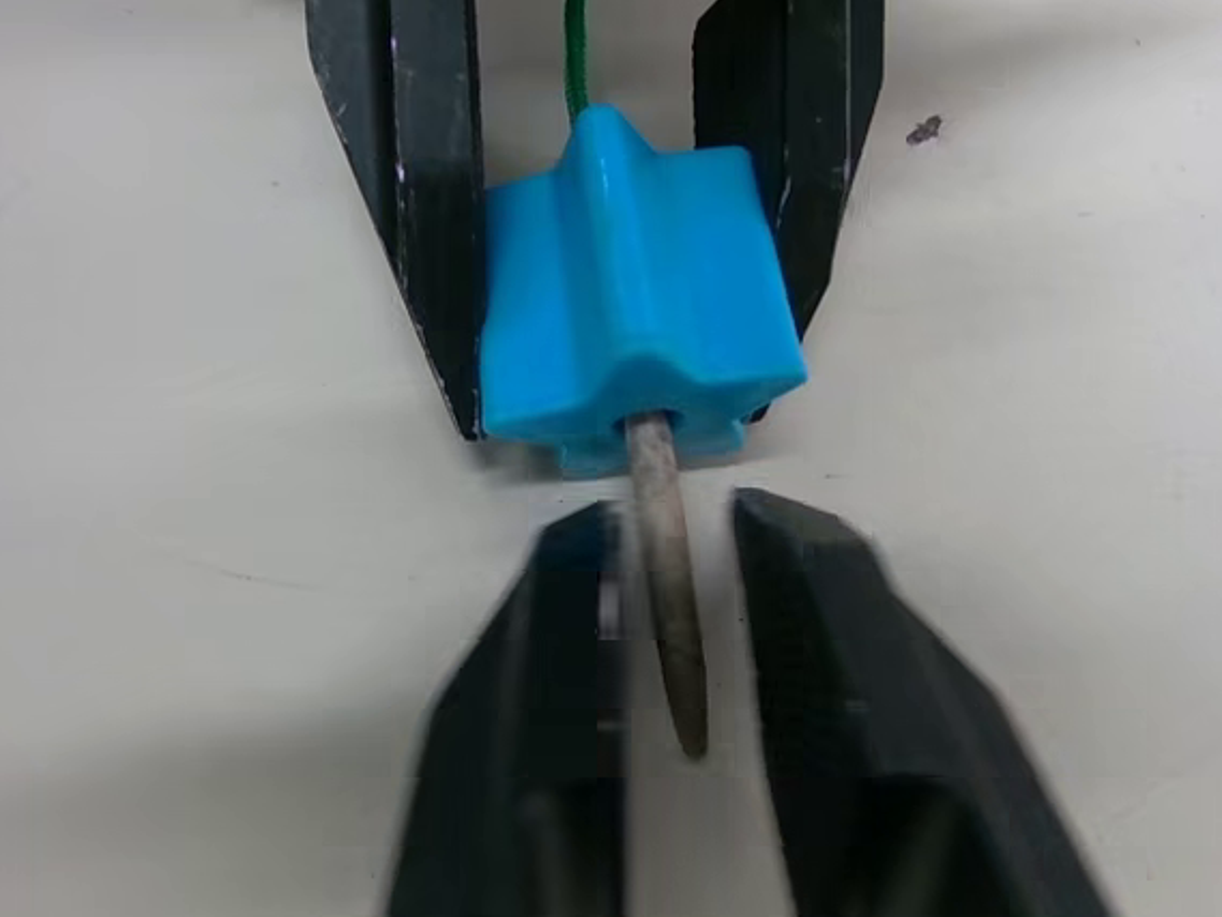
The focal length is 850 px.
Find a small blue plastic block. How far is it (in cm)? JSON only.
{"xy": [636, 297], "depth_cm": 8.4}
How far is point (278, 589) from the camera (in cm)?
10.3
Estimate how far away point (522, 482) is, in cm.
11.0
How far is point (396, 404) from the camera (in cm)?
11.1
